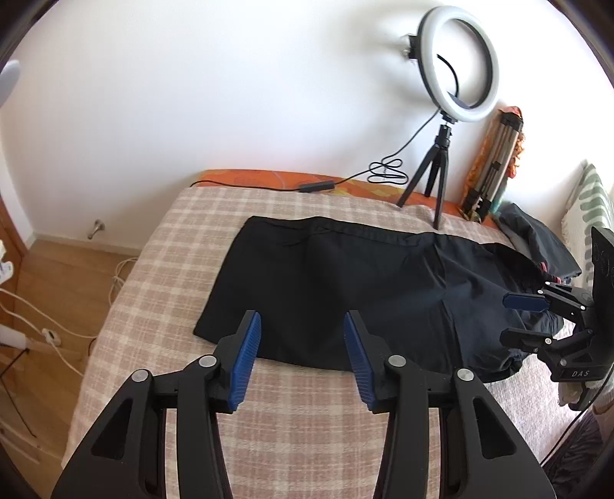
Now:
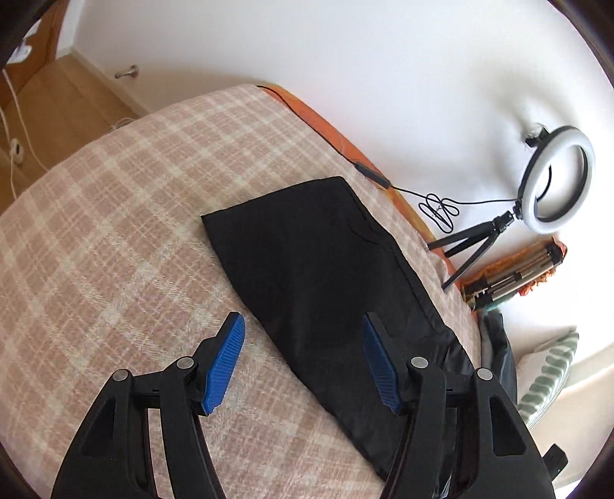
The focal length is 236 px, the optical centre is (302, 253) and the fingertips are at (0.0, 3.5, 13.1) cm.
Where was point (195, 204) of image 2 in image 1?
[199, 304]
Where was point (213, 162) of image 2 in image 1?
[194, 269]
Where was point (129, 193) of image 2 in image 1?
[157, 321]
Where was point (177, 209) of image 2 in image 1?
[190, 313]
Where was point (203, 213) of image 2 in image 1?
[205, 306]
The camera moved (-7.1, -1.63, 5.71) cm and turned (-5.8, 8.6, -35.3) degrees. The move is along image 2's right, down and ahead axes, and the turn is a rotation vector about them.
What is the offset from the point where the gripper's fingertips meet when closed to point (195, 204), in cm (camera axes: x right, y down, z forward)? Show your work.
Match in image 1: (199, 304)
Lens distortion: too large to triangulate
Depth by eye ≈ 17.1 cm
Right of the camera ≈ -8.5 cm
Down from the camera ≈ -3.9 cm
From the fingertips = (right, down, depth) − fingertips = (-8.5, -3.9, 17.1) − (0.0, 3.5, 13.1) = (-8.5, -7.4, 4.0) cm
Would closing now pinch that exact spot? no
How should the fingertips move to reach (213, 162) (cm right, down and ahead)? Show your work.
Match in image 1: (194, 269)
Lens distortion: large, but it mostly cancels out here
With the camera's turn undone = (194, 269) rotated by (5.8, -8.6, 35.3) degrees = (168, 164)
Shift in x = 168 − 213 = -45 px
Pixels from centre = 168 − 302 = -134 px
Depth = (focal length × move right − pixels from centre × move ahead) ÷ shift = (236 × (-7.1) − (-134) × 5.71) ÷ (-45) = (-1675.6 − (-765.14)) ÷ (-45) = -910.46 ÷ (-45) = 20.2 cm
Right of the camera ≈ -8.5 cm
Down from the camera ≈ -8.8 cm
From the fingertips = (right, down, depth) − fingertips = (-8.5, -8.8, 20.2) − (0.0, 3.5, 13.1) = (-8.5, -12.3, 7.1) cm
Would closing now pinch that exact spot? no
